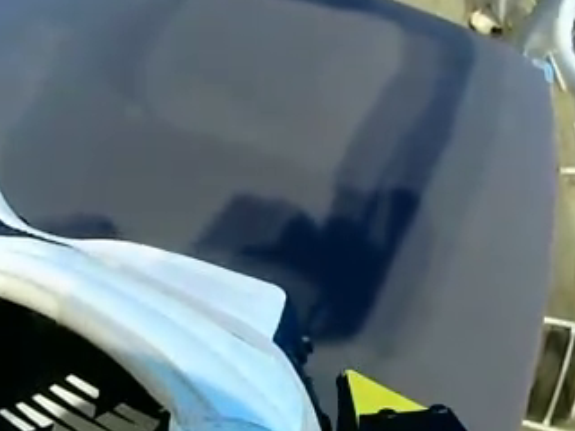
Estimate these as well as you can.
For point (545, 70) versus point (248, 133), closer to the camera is point (248, 133).
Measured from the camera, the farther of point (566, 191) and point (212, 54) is point (566, 191).
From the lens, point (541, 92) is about 484 millimetres away.
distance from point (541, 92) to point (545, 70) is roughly 58 millimetres
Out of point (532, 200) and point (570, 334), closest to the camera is point (532, 200).
